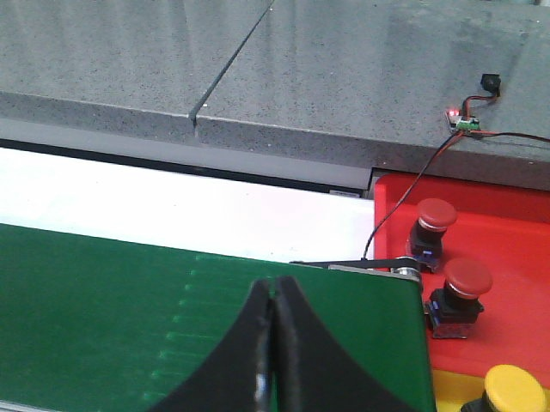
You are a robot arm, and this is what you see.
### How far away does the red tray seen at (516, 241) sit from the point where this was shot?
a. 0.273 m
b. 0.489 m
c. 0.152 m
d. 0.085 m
b

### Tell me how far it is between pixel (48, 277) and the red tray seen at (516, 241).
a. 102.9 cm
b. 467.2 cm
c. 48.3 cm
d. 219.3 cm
c

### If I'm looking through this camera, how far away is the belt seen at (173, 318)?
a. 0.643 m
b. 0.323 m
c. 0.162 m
b

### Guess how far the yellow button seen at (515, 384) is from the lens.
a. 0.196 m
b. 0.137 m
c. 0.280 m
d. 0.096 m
c

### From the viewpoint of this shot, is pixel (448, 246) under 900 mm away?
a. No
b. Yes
b

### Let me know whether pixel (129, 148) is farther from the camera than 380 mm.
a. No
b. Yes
b

